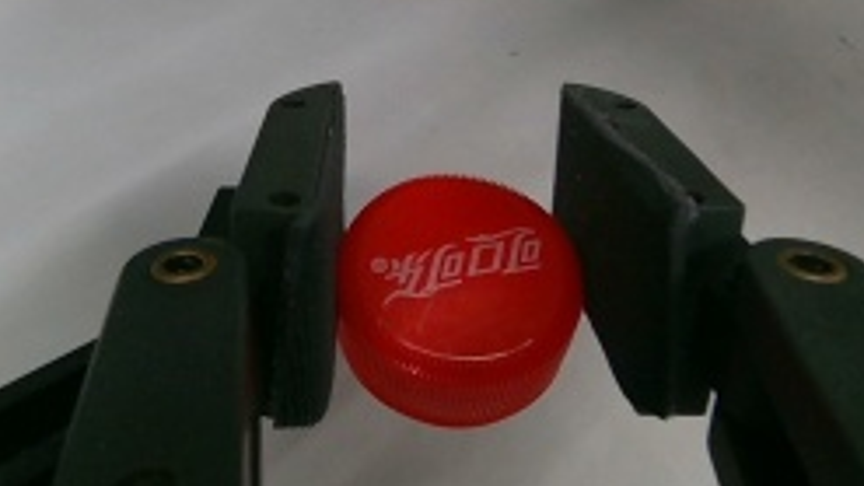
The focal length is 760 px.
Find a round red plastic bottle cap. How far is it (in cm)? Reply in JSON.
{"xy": [459, 295], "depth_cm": 8.8}
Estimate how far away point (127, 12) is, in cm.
13.8
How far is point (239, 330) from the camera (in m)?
0.067
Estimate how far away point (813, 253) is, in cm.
7.4
